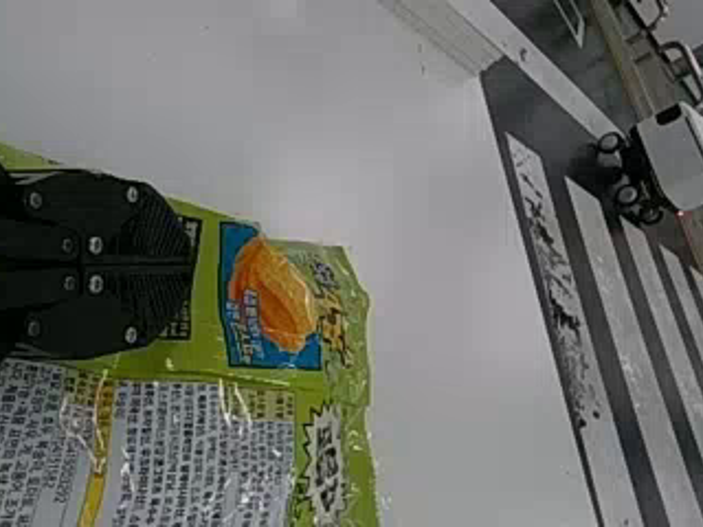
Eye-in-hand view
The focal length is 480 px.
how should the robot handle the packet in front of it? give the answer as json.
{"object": "green snack packet", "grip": "gentle pinch on the edge", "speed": "slow", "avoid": "squeezing the middle or puncturing the wrapper"}
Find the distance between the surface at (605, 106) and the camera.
around 16.4 feet
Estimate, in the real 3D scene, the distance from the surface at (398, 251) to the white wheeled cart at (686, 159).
around 13.5 feet
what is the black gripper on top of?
a shiny green snack packet
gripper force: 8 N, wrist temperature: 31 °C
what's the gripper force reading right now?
the gripper force is reading 8 N.
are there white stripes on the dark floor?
yes, there are white stripes running across the dark floor.
